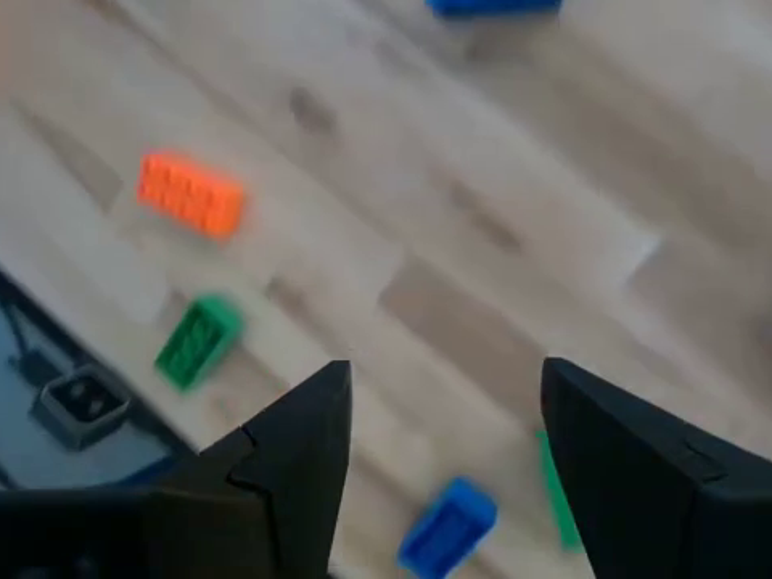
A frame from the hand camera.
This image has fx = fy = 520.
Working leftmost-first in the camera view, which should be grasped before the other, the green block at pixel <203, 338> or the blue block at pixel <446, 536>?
the green block

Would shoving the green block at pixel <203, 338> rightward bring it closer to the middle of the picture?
yes

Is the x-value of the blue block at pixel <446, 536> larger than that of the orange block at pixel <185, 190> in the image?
yes

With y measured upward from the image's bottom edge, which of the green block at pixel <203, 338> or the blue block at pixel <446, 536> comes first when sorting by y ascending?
the blue block

